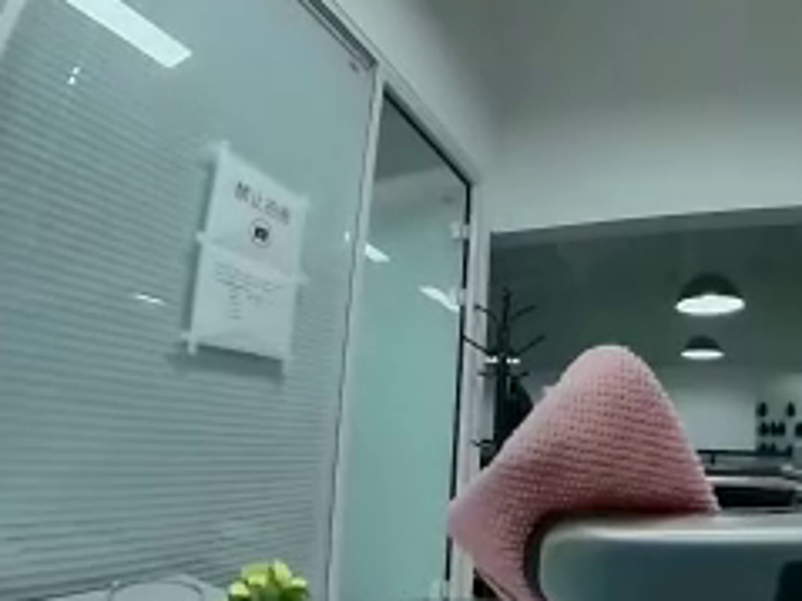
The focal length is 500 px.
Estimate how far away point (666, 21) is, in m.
2.27
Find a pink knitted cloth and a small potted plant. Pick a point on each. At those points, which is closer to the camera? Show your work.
Pink knitted cloth: pixel (605, 444), depth ≈ 12.2 cm
Small potted plant: pixel (270, 599), depth ≈ 59.9 cm
Depths: 12.2 < 59.9
Answer: pink knitted cloth
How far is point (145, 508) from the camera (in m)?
0.91
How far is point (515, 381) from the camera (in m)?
2.22
